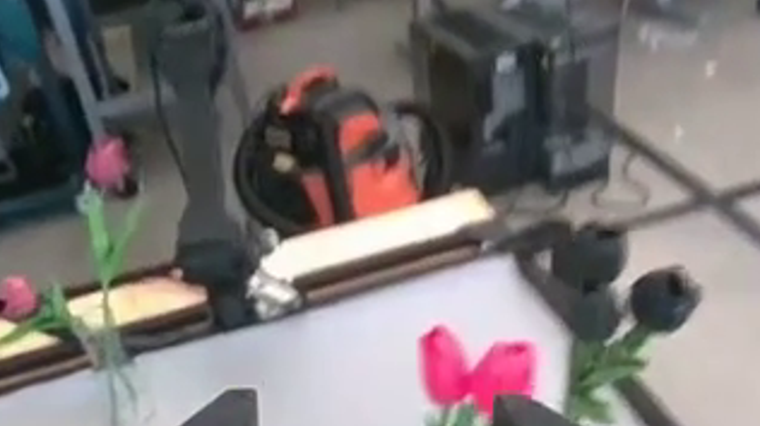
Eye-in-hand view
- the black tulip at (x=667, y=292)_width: 4.2 centimeters.
